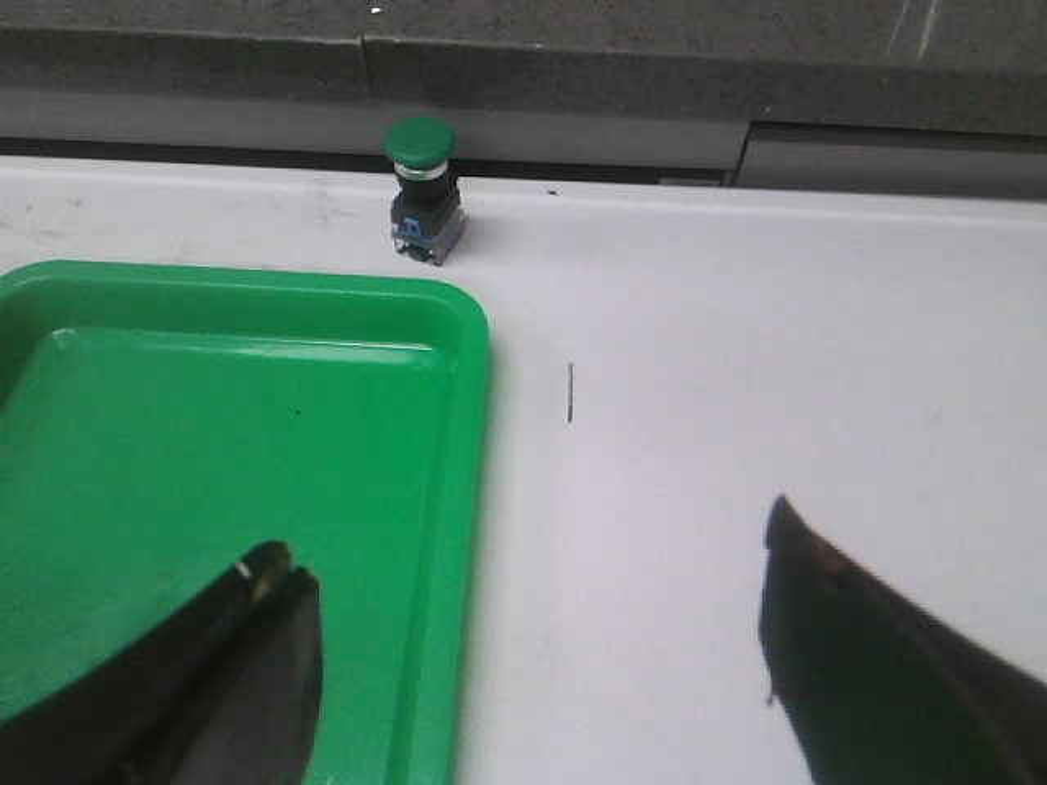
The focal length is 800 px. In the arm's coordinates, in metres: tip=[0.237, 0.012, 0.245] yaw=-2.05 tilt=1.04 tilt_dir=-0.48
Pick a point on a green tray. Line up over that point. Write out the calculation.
Green tray: at (193, 416)
Where the gripper would land: below the image
Error right in the image ≈ -0.167 m
Error up in the image ≈ 0.189 m
Image right, in the arm's axes = (cos(yaw), sin(yaw)) = (cos(-2.05), sin(-2.05)) = (-0.461, -0.887)
Image up, in the arm's axes = (-sin(yaw), cos(yaw)) = (0.887, -0.461)
Move = error right * image right + error up * image up = -0.167 * (-0.461, -0.887) + 0.189 * (0.887, -0.461) = (0.245, 0.061) m
Goal = tip + move = (0.237, 0.012) + (0.245, 0.061) = (0.482, 0.073) m
Length of the move = sqrt(0.245^2 + 0.061^2) = 0.252 m
Lined up before the move (within 0.02 m)? 0.252 >= 0.02, so no
